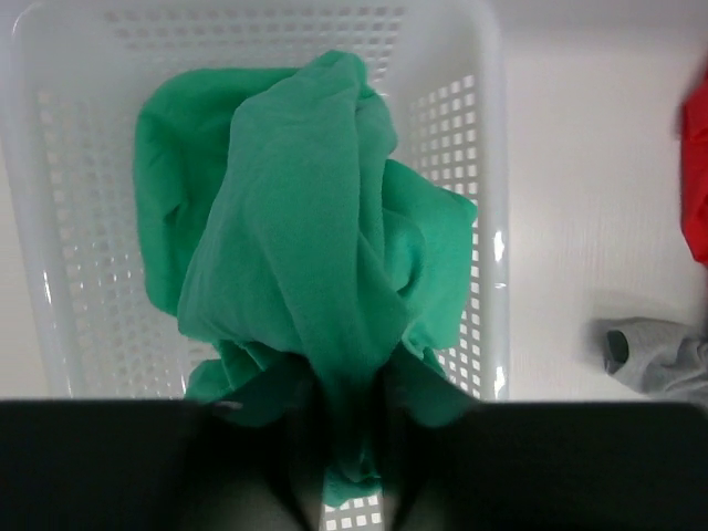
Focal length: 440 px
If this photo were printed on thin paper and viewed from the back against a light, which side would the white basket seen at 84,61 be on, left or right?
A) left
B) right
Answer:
B
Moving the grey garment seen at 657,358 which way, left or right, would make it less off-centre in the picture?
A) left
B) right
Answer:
A
